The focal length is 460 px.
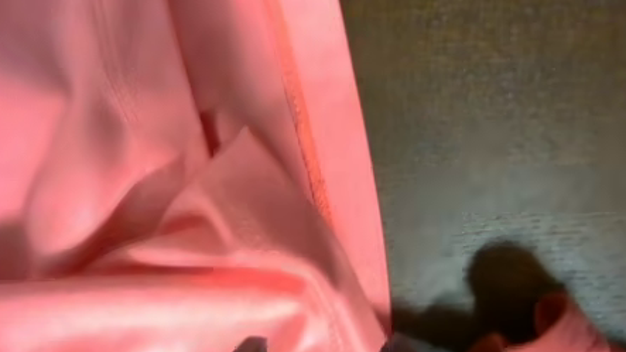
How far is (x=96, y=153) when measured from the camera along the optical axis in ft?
0.41

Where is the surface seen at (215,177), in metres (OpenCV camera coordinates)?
(-0.026, 0.000, 0.124)

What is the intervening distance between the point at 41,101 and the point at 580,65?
5.76 inches

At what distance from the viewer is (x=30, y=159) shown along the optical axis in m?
0.13

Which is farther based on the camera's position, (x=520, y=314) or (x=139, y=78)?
(x=520, y=314)

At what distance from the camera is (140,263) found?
0.13 meters

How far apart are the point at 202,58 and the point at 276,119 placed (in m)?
0.02

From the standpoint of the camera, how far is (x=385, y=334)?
15.3 centimetres

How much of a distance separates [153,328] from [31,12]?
9.1 centimetres

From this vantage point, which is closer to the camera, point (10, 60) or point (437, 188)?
point (10, 60)

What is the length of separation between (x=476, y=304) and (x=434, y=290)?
0.051ft

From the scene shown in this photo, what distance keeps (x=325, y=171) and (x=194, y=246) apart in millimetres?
42

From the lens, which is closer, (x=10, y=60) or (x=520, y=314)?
(x=10, y=60)

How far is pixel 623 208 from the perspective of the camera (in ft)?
0.46

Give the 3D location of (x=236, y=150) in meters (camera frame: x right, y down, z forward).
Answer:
(-0.020, -0.007, 0.124)

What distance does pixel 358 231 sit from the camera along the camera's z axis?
13.9 cm

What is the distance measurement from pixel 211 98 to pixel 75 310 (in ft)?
0.24

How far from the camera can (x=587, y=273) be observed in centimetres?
14.6

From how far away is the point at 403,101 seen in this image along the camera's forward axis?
131 millimetres

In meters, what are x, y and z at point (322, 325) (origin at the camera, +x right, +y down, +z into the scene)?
(0.003, 0.044, 0.134)

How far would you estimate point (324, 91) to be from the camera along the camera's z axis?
125mm
